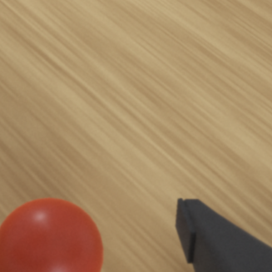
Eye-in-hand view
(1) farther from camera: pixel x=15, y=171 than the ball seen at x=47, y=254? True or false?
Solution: true
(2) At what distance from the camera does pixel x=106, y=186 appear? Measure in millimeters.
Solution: about 205 mm
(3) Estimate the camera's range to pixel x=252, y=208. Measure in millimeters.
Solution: about 215 mm
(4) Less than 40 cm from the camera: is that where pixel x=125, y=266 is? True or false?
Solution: true
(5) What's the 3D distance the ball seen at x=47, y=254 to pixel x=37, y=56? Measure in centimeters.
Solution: about 14.0 cm
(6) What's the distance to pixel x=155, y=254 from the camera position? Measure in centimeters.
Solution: about 19.0 cm
